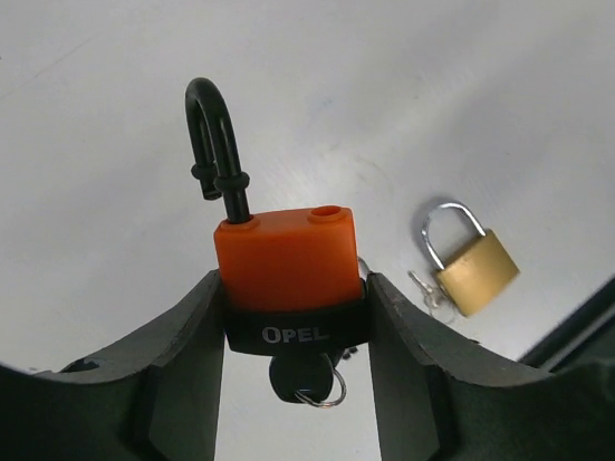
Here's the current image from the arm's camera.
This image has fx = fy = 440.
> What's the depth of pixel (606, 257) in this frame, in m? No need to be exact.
Its depth is about 0.43 m.
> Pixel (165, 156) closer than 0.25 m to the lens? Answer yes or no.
no
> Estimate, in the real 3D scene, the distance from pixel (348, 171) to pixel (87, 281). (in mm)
The distance is about 227 mm.
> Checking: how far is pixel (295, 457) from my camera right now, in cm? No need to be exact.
Around 38 cm.
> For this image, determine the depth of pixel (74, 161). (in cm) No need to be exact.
About 33 cm from the camera.
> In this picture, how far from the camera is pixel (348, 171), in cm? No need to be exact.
About 37 cm from the camera.
